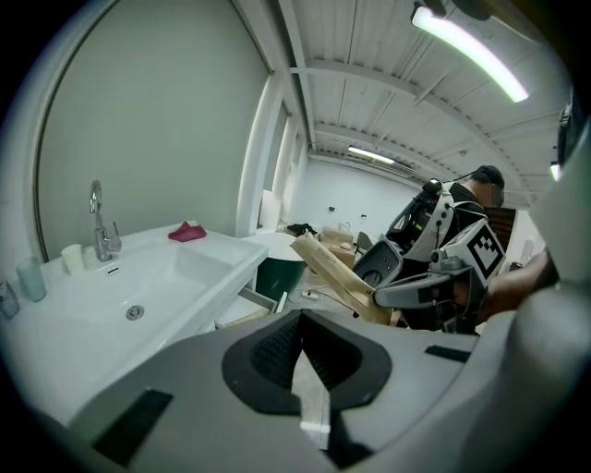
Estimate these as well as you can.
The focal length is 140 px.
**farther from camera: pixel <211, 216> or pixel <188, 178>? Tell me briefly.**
Pixel <211, 216> lies farther out.

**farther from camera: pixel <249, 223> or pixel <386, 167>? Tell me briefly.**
Pixel <386, 167> lies farther out.

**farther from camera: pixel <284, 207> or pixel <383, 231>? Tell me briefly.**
Pixel <383, 231> lies farther out.

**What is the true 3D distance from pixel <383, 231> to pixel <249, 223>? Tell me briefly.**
Somewhere around 14.8 ft.

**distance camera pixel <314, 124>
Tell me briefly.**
Estimated at 8.7 ft.

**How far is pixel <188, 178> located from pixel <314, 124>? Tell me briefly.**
Estimated: 10.2 ft.

